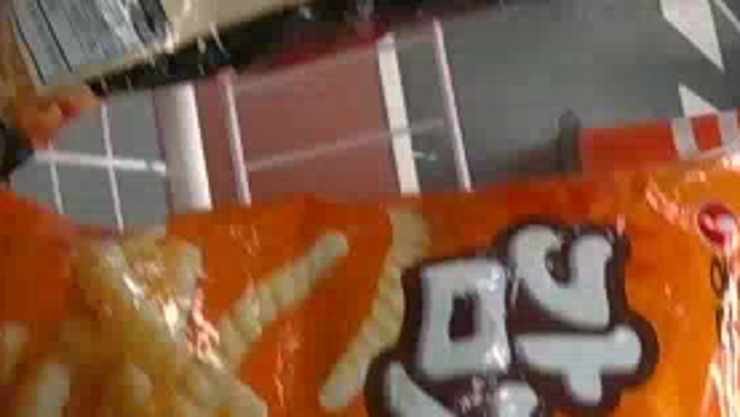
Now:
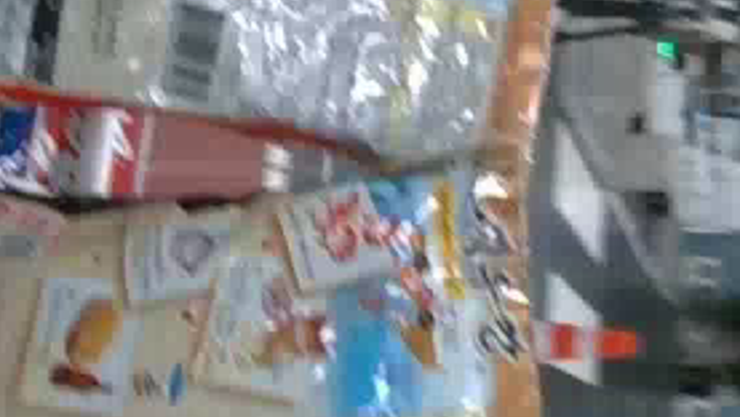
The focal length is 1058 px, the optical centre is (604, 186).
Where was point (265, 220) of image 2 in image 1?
out of view
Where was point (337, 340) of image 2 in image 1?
out of view
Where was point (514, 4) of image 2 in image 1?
out of view
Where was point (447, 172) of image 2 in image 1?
out of view
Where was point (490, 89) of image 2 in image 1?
out of view
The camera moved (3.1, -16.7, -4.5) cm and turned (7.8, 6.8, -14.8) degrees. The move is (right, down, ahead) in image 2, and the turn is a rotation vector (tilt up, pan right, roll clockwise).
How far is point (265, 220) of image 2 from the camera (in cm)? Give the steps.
Same point in image 1: out of view, so can't triangulate
Estimated depth ≈ 33.3 cm
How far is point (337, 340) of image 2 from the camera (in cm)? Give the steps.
Same point in image 1: out of view, so can't triangulate
Estimated depth ≈ 32.5 cm
